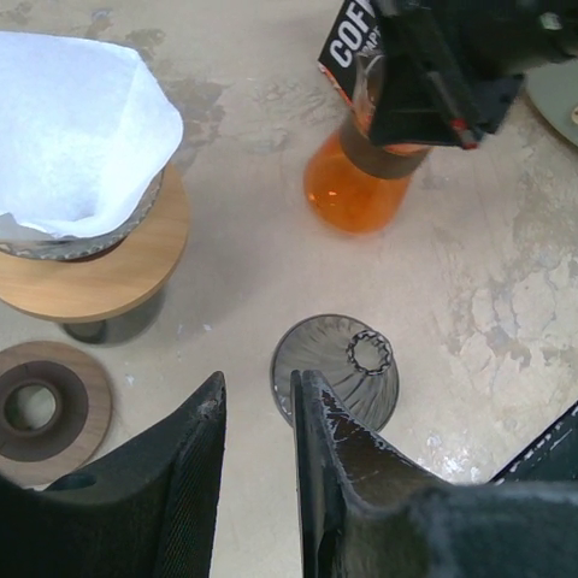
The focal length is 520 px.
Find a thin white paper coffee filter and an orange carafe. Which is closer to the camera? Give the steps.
Thin white paper coffee filter: pixel (39, 129), depth ≈ 23.9 cm
Orange carafe: pixel (358, 175), depth ≈ 39.8 cm
Comparison: 23.9 < 39.8
Closer to the camera: thin white paper coffee filter
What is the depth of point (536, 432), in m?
0.451
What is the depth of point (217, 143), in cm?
48.2
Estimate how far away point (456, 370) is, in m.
0.455
